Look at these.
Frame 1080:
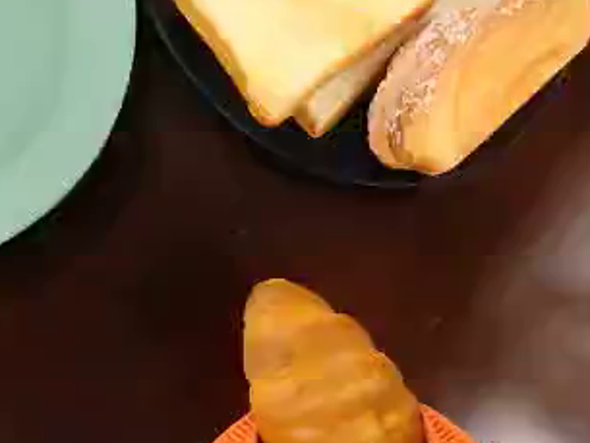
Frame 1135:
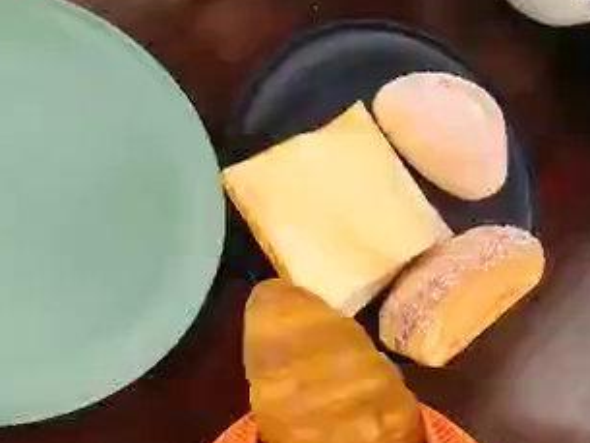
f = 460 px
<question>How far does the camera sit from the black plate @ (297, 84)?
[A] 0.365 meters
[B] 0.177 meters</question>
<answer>[A] 0.365 meters</answer>
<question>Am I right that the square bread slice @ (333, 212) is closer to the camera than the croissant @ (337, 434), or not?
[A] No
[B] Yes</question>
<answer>[A] No</answer>
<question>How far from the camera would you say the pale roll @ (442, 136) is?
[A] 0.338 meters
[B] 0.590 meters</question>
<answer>[A] 0.338 meters</answer>
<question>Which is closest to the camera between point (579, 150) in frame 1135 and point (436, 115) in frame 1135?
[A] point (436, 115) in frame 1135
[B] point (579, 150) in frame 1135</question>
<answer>[A] point (436, 115) in frame 1135</answer>
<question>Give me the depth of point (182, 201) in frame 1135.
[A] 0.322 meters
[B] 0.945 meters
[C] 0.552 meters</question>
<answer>[A] 0.322 meters</answer>
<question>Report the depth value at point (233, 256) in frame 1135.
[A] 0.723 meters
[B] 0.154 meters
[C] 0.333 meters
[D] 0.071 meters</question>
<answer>[C] 0.333 meters</answer>
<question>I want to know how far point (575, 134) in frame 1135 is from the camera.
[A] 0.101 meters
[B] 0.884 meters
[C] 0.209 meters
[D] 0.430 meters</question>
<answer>[D] 0.430 meters</answer>
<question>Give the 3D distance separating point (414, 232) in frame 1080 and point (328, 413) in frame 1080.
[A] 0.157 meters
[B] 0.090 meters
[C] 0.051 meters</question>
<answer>[A] 0.157 meters</answer>
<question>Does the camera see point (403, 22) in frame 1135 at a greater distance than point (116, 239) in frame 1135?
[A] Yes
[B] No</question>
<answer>[A] Yes</answer>
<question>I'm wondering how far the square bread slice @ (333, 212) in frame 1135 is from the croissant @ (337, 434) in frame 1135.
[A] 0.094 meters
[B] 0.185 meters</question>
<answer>[B] 0.185 meters</answer>
